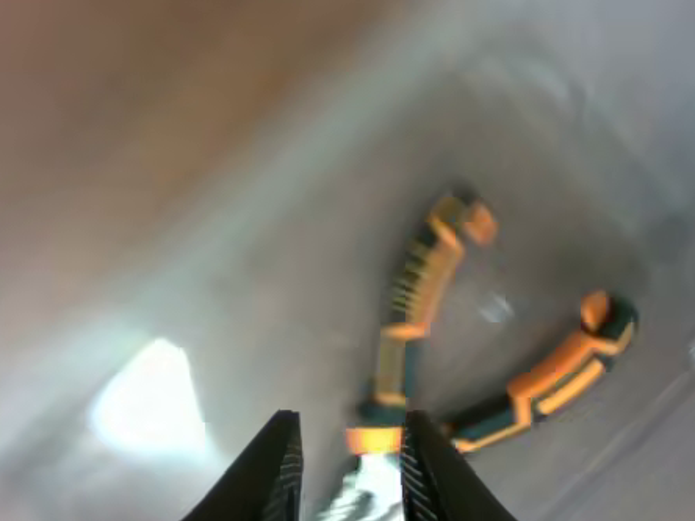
In this image, the depth of the pliers at pixel <431, 283> is roughly 20 centimeters.
The distance between the lens and point <686, 490> is 22 centimeters.
Looking through the camera, point <268, 38> is about 19 centimeters away.
The distance between the lens and point <489, 445> is 21 centimeters.
The camera sees point <124, 371> at a depth of 21 centimeters.
Measured point to point, point <489, 445> and the pliers at pixel <431, 283> are 7 centimeters apart.
